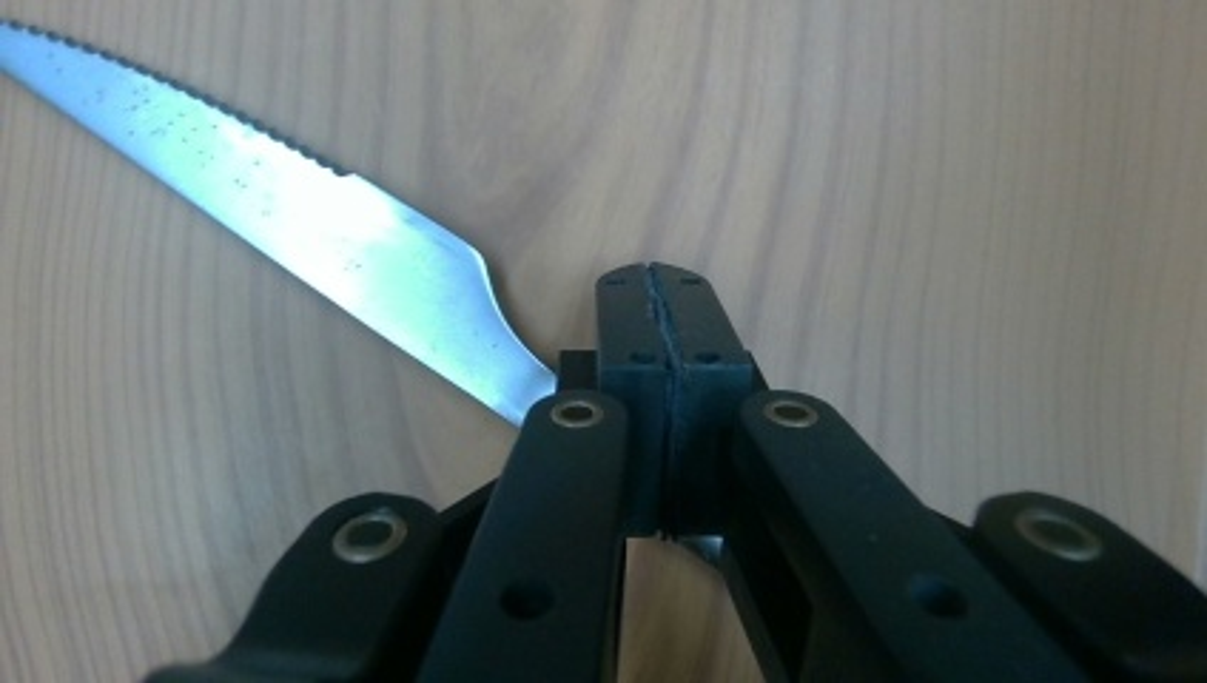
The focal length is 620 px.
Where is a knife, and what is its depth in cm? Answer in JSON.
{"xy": [365, 249], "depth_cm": 10.6}
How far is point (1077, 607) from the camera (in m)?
0.051
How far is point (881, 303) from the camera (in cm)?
11.1
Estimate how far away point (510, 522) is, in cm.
5.8
